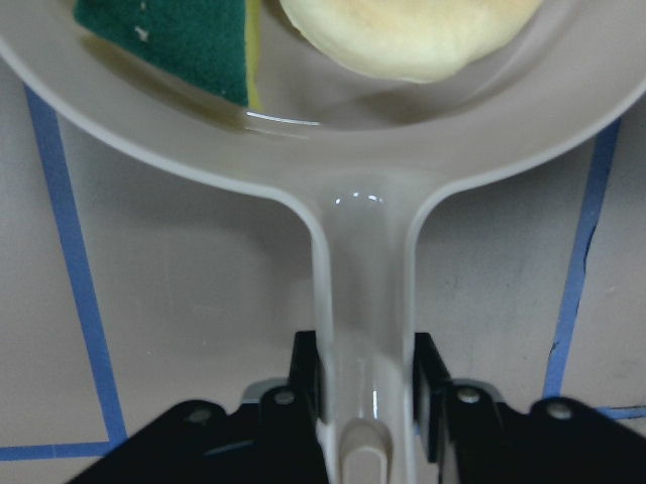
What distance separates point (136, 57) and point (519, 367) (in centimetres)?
23.5

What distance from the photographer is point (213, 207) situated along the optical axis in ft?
0.68

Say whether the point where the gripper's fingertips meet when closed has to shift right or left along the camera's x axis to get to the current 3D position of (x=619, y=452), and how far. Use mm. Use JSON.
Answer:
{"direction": "right", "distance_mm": 43}

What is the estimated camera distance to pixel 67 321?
0.730 feet

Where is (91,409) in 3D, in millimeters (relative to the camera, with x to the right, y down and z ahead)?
(-124, 87, 242)

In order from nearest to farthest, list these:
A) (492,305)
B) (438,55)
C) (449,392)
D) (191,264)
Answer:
(449,392)
(438,55)
(191,264)
(492,305)

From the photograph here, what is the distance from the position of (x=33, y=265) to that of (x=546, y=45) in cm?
23.5

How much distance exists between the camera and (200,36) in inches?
6.78

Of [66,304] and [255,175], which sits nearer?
[255,175]

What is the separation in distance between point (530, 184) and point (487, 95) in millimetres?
52

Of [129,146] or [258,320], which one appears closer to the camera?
[129,146]

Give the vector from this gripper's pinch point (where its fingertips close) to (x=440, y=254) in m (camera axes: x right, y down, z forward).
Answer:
(0.041, -0.032, 0.067)

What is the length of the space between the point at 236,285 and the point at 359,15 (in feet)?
0.42

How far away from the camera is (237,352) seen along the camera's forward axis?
0.24 meters

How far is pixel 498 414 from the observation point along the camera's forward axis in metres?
0.10

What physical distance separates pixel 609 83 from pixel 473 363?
6.06 inches

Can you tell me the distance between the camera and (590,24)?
0.17m

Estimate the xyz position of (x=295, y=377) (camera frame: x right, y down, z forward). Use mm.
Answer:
(-9, 35, 122)

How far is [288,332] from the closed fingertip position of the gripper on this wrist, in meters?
0.08

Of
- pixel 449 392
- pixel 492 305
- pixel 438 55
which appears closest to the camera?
pixel 449 392

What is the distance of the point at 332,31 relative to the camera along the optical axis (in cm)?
17.7

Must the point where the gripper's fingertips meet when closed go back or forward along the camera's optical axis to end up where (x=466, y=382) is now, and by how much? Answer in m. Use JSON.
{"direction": "back", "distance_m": 0.041}

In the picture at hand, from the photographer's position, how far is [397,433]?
0.15 metres

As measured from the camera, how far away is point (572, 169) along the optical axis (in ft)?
0.71

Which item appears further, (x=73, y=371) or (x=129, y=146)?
(x=73, y=371)

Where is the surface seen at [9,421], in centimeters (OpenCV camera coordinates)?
(-16.5, 9.3, 24.0)

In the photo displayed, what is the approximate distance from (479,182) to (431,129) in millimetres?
51
